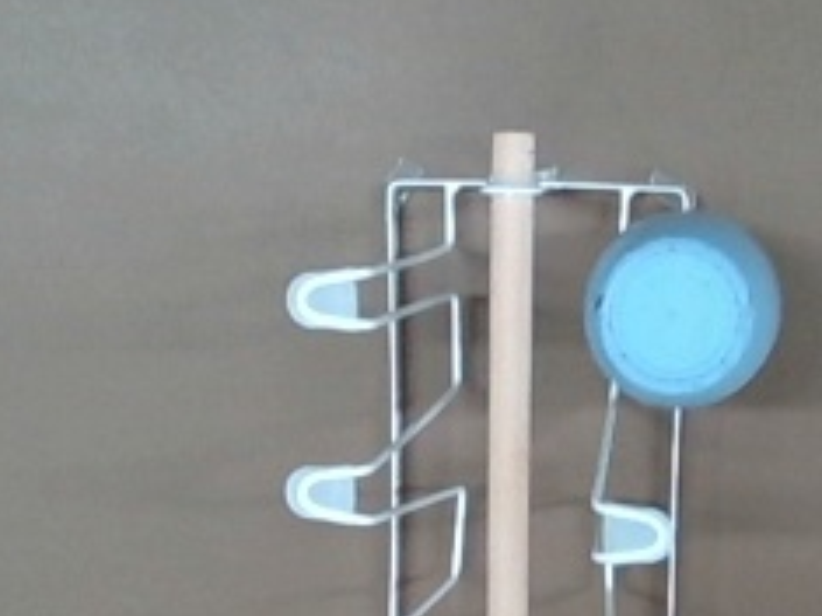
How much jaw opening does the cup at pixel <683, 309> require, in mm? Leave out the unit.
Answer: 66
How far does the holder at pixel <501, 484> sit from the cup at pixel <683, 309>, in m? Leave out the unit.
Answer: 0.083
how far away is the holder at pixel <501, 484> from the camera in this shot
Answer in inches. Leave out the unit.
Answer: 17.8
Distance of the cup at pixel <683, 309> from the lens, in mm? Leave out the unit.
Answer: 448
